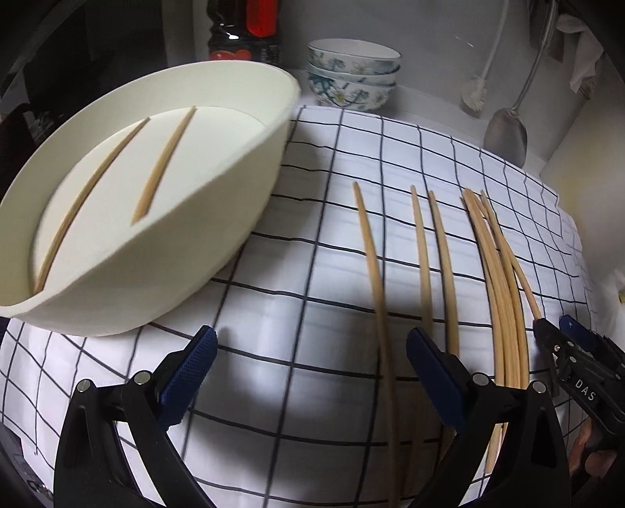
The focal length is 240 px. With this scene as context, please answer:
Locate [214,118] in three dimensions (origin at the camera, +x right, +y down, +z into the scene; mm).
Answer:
(-101, -146, 199)

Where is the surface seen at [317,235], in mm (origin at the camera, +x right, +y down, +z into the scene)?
(3, -17, 164)

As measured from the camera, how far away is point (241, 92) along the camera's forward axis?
0.626ft

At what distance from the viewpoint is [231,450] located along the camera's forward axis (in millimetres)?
88

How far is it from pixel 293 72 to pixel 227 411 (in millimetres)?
417

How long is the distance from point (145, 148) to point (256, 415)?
0.785ft

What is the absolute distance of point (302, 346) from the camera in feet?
0.41

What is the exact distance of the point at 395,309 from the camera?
142 millimetres

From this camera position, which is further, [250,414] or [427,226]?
[427,226]

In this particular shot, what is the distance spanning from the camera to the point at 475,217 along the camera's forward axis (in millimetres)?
187

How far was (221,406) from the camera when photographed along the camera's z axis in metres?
0.10

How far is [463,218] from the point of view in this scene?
0.20m

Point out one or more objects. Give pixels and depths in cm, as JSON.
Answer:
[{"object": "single chopstick", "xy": [375, 274], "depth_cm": 15.3}, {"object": "checked cloth", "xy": [320, 242], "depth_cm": 16.1}, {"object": "cream oval tray", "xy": [234, 195], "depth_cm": 8.9}]

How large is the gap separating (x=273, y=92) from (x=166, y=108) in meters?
0.16

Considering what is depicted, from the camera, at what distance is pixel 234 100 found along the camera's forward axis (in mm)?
201

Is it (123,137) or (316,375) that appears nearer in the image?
(316,375)

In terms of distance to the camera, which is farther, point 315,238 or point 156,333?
point 315,238

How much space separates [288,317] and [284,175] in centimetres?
12.2
